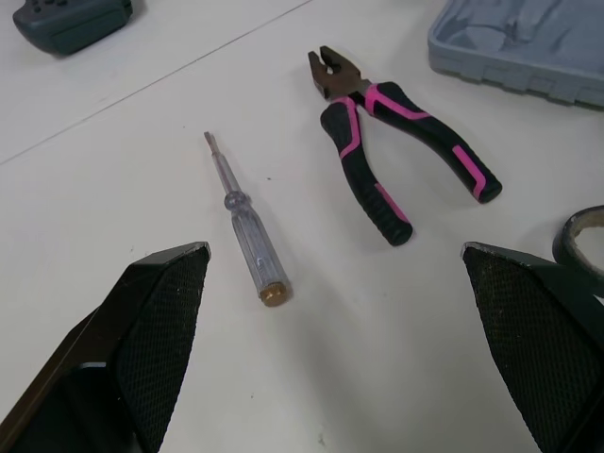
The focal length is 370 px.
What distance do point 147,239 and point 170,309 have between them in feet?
0.50

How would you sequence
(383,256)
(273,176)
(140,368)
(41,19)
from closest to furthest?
(140,368) < (383,256) < (273,176) < (41,19)

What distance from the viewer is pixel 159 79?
0.30m

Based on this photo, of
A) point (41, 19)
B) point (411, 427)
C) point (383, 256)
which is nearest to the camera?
point (411, 427)

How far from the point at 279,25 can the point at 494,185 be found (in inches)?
8.71

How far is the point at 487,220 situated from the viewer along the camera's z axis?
0.595ft

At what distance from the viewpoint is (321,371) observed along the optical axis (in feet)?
0.53

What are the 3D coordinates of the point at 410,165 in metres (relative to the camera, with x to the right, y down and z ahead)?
(0.059, -0.033, 0.206)

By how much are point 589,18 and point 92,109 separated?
0.35m

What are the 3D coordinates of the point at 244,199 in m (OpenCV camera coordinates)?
(-0.033, -0.015, 0.210)

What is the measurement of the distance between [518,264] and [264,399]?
0.396ft

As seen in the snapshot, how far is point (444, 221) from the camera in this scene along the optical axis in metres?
0.18

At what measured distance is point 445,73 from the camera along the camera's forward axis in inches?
9.40

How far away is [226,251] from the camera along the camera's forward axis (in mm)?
198

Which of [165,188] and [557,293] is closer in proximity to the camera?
[557,293]

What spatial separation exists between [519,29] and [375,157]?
0.427ft

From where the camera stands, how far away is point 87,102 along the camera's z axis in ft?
0.99

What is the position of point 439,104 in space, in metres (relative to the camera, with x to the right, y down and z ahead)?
(0.083, -0.074, 0.226)

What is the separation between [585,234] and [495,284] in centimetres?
11.9

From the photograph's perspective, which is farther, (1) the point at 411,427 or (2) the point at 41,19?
(2) the point at 41,19

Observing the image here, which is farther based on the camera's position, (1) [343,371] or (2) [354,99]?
(2) [354,99]

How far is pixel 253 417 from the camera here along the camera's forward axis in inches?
6.06

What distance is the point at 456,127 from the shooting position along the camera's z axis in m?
0.21
